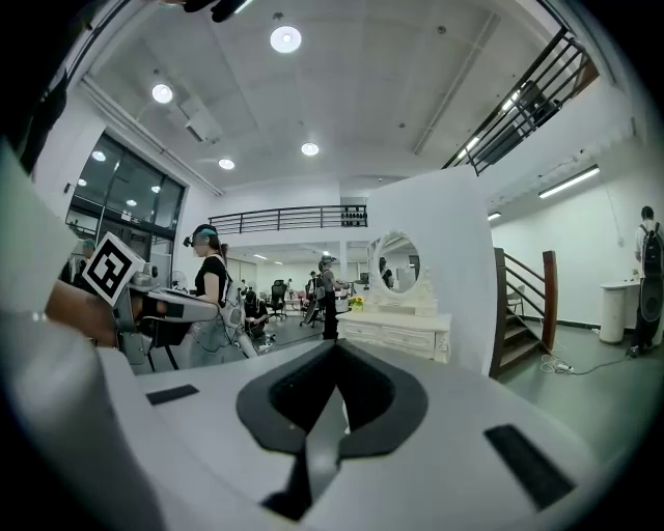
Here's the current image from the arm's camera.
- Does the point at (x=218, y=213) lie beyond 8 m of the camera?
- No.
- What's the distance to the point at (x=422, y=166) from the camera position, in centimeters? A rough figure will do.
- About 506 cm.
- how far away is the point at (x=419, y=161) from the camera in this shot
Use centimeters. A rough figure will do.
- About 506 cm.
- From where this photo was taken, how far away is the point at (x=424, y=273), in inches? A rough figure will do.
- About 52 in.
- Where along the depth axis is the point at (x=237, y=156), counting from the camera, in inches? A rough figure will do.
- About 169 in.
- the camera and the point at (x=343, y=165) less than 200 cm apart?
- No.
